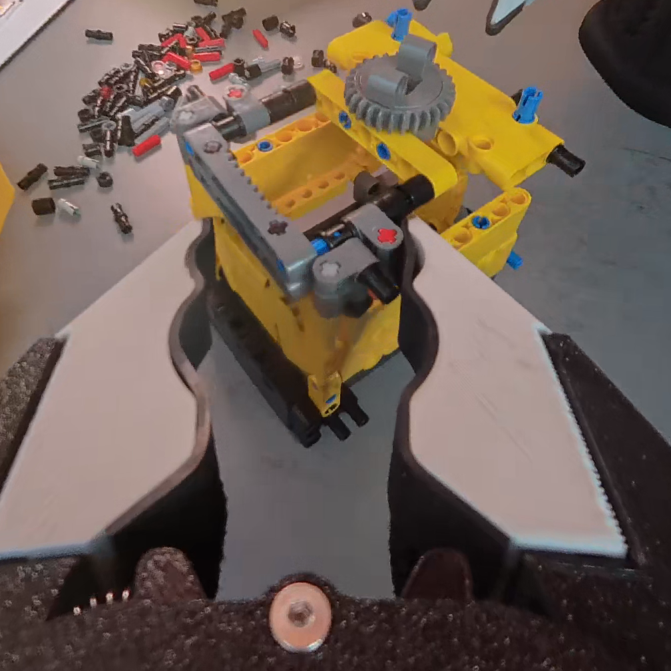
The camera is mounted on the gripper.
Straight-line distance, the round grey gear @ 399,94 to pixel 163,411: 10.0 cm.
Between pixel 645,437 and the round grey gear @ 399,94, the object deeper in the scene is the round grey gear @ 399,94.
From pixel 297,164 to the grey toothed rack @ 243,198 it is 4.3 cm.
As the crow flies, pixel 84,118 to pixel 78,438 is 25.5 cm.
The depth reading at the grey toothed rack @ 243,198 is 12.5 cm.
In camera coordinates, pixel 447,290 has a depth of 10.6 cm.
